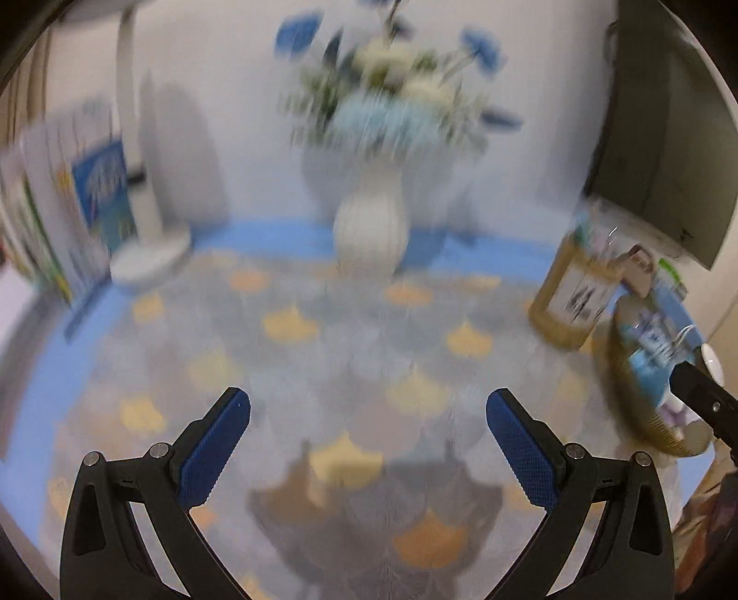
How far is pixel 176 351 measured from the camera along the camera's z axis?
0.248m

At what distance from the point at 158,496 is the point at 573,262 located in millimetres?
364

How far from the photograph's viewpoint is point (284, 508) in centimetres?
16.5

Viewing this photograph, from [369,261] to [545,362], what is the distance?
242 mm

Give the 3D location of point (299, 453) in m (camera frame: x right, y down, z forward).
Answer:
(-0.052, 0.116, 0.199)

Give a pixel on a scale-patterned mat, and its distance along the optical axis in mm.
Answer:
[322, 350], 273 mm

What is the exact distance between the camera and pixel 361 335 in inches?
11.45

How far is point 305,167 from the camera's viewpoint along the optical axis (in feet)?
1.290

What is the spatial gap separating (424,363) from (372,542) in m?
0.174

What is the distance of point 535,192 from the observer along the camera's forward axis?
429 millimetres

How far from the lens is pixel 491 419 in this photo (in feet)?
0.332

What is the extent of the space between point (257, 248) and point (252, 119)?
0.200 meters

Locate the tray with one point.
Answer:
[663,438]

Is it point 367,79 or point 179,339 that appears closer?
point 367,79

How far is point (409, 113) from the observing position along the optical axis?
0.203 meters

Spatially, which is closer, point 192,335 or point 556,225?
point 192,335

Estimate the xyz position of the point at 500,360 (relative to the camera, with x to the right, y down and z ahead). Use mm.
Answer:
(148, 59, 283)

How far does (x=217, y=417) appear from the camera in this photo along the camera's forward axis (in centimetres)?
8.2

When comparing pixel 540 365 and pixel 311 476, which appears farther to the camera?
pixel 540 365
